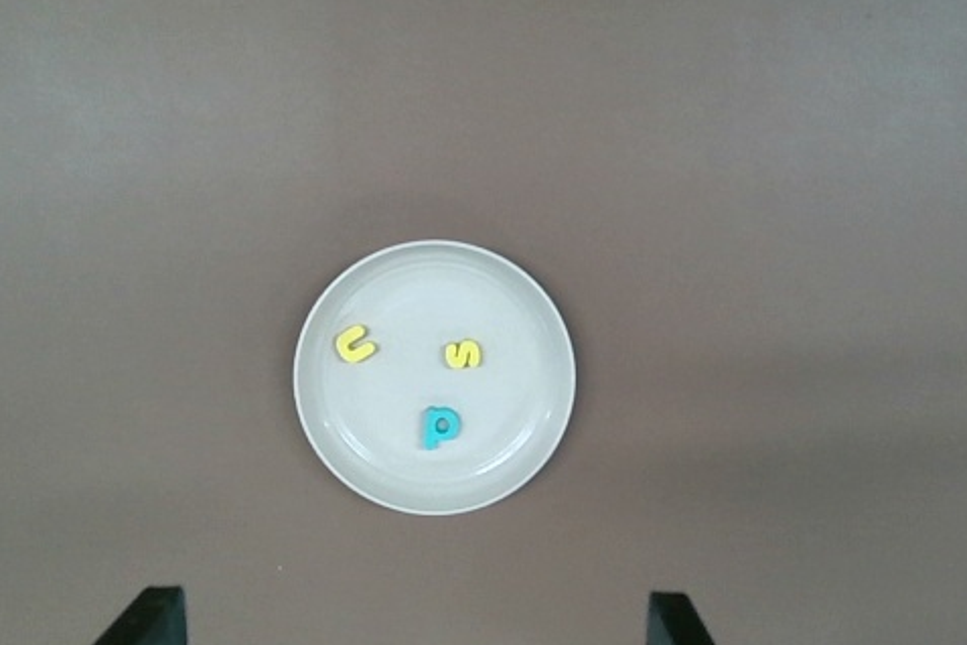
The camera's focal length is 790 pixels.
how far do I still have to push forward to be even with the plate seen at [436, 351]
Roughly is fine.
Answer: About 40 cm, forward only.
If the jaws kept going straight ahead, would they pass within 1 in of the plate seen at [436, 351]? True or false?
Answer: True
